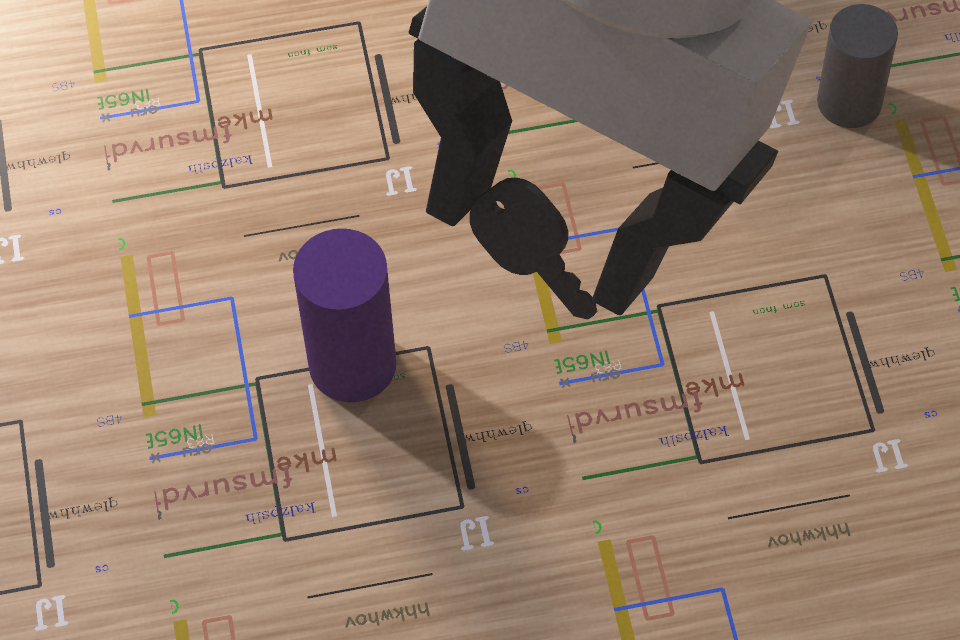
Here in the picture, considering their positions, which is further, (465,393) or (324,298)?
(465,393)

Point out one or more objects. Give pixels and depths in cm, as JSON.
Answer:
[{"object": "key", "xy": [528, 239], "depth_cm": 67.3}]

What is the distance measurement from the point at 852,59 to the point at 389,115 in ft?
0.677

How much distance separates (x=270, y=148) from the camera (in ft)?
3.556

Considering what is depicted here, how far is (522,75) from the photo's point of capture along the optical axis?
0.624 meters

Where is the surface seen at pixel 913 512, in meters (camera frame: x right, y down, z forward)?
(0.176, 0.078, 0.992)

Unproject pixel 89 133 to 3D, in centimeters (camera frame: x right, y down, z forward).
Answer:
(-17.4, -8.3, 109.0)

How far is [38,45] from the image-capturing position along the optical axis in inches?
43.85

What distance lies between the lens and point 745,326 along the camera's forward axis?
1.035 meters

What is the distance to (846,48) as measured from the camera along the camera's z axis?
104.0 cm

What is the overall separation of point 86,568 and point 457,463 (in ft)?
0.513

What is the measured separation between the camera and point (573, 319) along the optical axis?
3.407 ft

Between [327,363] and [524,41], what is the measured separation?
393mm

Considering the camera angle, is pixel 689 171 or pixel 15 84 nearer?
pixel 689 171

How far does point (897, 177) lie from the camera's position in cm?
107.1

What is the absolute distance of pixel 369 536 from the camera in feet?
3.250

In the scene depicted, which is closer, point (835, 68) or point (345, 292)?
point (345, 292)

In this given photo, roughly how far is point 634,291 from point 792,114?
17.79 inches
